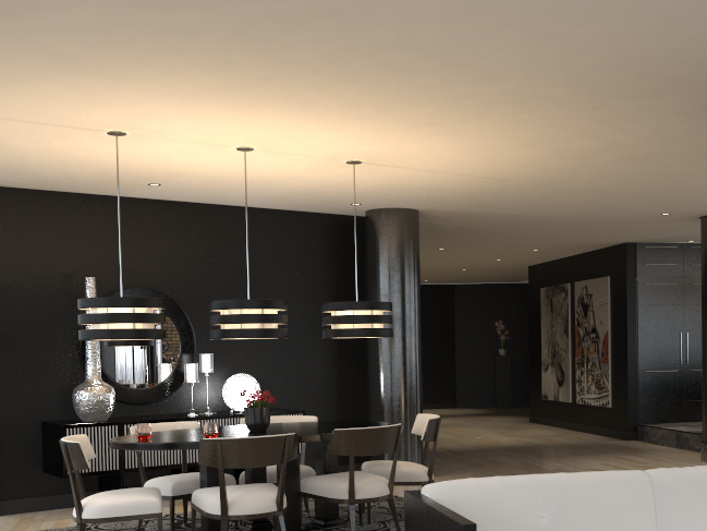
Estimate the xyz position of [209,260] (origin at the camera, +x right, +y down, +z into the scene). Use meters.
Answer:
(-1.35, -0.04, 9.32)

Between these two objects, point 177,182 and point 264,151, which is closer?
point 264,151

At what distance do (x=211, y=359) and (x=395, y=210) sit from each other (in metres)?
2.37

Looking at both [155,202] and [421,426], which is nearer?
[421,426]

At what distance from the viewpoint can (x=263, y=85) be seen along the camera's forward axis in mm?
5323

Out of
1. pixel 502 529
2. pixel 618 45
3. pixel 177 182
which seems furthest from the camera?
pixel 177 182

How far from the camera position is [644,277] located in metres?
13.1

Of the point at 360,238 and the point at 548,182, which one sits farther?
the point at 360,238

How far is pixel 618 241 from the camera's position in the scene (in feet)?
42.7

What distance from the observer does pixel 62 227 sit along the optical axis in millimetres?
8610

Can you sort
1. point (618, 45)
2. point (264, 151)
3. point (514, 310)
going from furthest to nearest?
point (514, 310)
point (264, 151)
point (618, 45)

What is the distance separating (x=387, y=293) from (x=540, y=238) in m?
3.60

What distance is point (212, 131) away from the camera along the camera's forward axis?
21.0 feet

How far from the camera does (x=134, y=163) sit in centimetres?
742

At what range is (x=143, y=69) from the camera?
16.5 ft

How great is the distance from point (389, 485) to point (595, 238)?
6.97 metres

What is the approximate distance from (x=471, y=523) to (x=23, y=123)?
14.0 ft

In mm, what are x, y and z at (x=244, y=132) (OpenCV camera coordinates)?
(-693, -842, 6424)

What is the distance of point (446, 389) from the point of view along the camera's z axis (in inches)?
823

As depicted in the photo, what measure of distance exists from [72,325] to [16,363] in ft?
1.86

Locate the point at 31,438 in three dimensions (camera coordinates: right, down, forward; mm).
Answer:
(-2731, 1477, 8281)

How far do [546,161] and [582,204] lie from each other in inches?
92.1

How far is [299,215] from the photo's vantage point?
9.90 m
